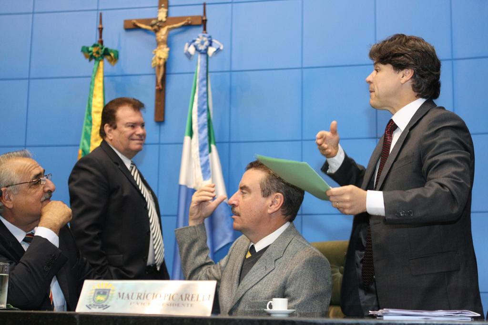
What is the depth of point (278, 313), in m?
1.48
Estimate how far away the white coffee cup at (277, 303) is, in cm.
161.8
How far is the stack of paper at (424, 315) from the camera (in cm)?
129.0
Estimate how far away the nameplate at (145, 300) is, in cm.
149.3
